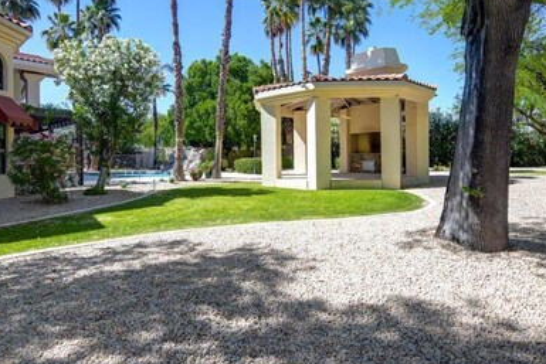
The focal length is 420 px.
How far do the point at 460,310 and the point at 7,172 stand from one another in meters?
14.6

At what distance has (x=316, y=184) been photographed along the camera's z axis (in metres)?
17.9

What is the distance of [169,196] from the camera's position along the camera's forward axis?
1622cm

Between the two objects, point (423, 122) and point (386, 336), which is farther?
point (423, 122)

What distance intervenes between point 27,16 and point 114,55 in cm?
3069

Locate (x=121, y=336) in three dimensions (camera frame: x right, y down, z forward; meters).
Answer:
(-1.47, 1.48, 4.12)

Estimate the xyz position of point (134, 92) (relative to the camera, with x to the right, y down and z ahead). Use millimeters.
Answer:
(-5411, -3482, 16088)

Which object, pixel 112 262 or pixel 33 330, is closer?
pixel 33 330

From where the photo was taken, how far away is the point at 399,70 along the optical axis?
2105cm

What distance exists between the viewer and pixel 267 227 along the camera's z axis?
358 inches

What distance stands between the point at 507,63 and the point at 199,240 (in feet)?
19.4

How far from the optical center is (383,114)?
1779 centimetres

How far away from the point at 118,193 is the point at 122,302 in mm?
13322

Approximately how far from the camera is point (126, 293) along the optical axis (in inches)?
205

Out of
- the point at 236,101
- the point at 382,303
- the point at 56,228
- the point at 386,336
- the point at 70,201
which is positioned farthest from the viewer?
the point at 236,101

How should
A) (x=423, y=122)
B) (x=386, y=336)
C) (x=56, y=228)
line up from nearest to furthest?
1. (x=386, y=336)
2. (x=56, y=228)
3. (x=423, y=122)

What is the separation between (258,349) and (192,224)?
6.24 metres

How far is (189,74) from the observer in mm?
45081

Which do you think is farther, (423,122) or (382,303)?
(423,122)

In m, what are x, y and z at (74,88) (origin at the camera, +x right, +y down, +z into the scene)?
(-7.57, -3.58, 15.69)

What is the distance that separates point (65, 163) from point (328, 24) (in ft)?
96.6

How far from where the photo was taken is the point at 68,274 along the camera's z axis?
601cm

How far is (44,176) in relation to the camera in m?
13.8
